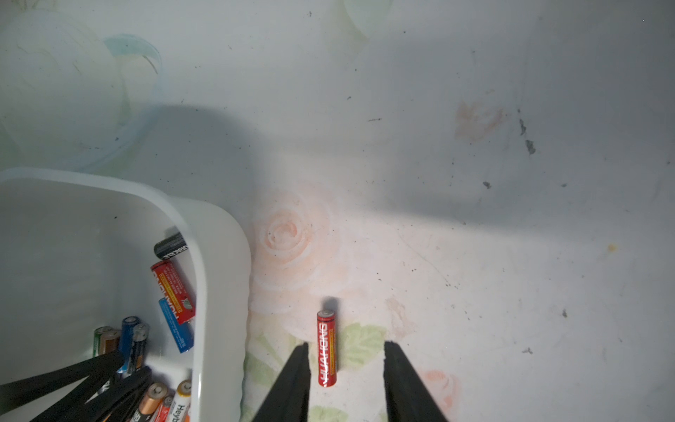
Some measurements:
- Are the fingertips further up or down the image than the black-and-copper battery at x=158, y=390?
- Up
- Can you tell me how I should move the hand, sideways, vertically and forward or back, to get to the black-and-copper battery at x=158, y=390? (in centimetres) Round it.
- Left: 15 centimeters; down: 12 centimeters; forward: 5 centimeters
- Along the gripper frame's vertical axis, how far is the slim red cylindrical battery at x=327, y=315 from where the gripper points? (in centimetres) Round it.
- Down: 5 centimeters
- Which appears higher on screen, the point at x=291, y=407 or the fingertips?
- The fingertips
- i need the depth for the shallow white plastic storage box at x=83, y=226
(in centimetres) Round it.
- Roughly 21 centimeters
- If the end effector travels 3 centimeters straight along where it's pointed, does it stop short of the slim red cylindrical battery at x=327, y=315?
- Yes
